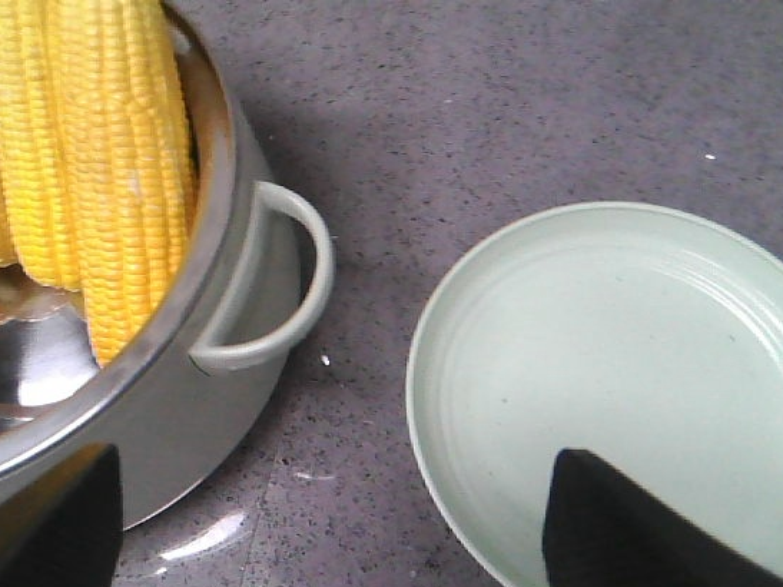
Prompt: Is the left half of the image free of the corn cob at <15, 27>?
Response: No.

Prompt: If the corn cob at <15, 27> were pushed directly toward the centre of the photo, which way would it move in the image, left or right?
Response: Right.

